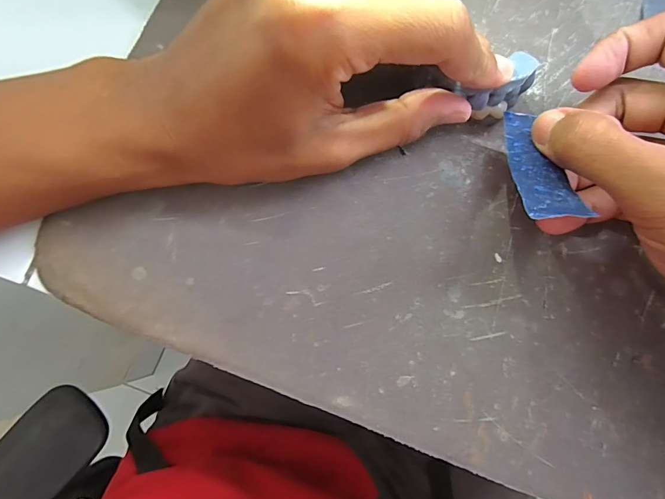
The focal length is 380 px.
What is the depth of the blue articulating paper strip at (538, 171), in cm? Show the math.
Edges: (506, 111), (572, 217)
Actual size ≈ 4.6 cm
Size in the image = √((572 − 506)² + (217 − 111)²) = 125 px
Distance = focal length × actual size / size in the image = 380 × 4.6 / 125 = 14.0 cm
